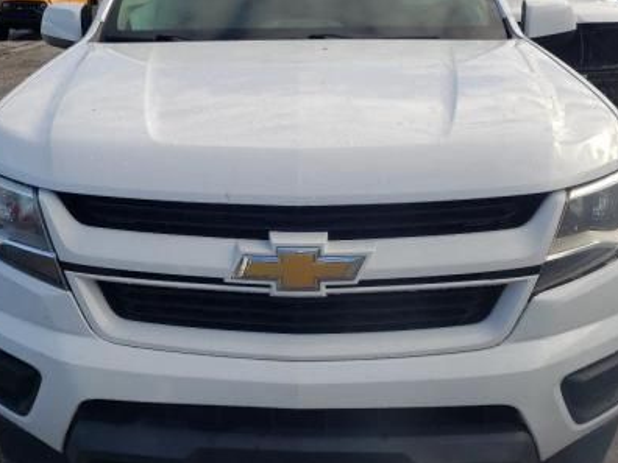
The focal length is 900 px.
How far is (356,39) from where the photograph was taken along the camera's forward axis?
3259mm

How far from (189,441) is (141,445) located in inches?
4.5

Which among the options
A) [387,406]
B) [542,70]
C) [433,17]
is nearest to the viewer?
[387,406]

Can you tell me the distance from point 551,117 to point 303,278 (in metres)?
0.82

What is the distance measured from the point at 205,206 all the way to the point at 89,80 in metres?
0.86

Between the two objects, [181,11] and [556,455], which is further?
[181,11]

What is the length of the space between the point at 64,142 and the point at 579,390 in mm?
1391

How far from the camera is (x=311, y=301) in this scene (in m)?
2.07

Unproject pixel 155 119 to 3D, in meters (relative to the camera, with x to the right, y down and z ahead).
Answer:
(-0.40, -0.29, 2.32)

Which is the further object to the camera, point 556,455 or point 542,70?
point 542,70

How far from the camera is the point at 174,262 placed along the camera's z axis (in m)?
2.06

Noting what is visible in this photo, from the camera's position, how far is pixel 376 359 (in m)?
2.05

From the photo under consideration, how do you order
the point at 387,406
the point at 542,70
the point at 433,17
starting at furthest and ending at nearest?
1. the point at 433,17
2. the point at 542,70
3. the point at 387,406

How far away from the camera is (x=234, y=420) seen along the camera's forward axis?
2072mm

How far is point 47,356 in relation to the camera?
2.12m

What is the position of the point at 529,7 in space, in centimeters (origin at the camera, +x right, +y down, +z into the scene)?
(93, -95, 380)

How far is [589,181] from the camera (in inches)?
86.6

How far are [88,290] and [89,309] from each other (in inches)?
1.8

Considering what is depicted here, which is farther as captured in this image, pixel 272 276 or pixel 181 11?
pixel 181 11

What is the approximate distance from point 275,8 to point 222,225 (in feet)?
5.34

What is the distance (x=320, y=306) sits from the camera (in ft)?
6.81

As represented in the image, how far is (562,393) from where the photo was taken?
6.99 ft

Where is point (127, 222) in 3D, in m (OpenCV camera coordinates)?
(-0.43, -0.02, 2.13)
